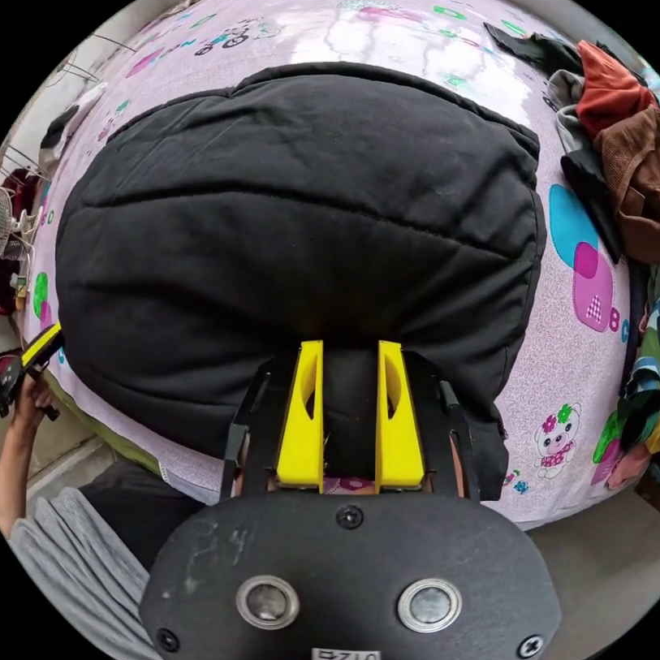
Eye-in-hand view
What's the distance to the point at <550, 283> from the camera position? Tell me briefly.
Depth: 351 millimetres.
distance camera the point at <532, 337>
Tell me briefly.
It's 368 millimetres away.
From where this photo was taken, how far away is the point at <541, 399>? Tell me briefly.
That's 377 millimetres.
